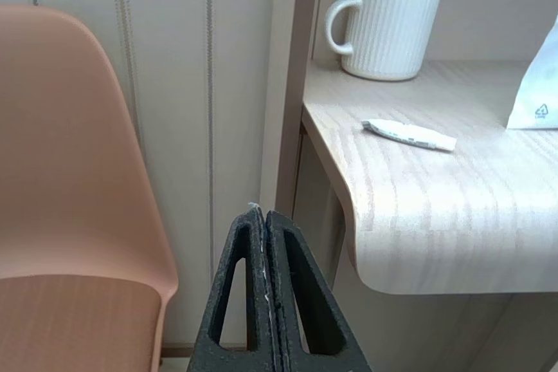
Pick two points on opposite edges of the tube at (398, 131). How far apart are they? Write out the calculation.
True size ≈ 7.5 cm
Edges: (361, 122), (455, 145)
Size in the image = √((455 - 361)² + (145 - 122)²) = 97 px
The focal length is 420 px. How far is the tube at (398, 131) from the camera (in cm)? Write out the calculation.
Distance = focal length · true size / size in the image = 420 · 7.5 / 97 = 32.5 cm
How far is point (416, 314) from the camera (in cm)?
80.9
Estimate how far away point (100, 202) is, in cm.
61.1
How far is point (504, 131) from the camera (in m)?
0.351
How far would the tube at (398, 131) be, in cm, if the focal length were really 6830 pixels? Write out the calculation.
Distance = focal length · true size / size in the image = 6830 · 7.5 / 97 = 528.1 cm
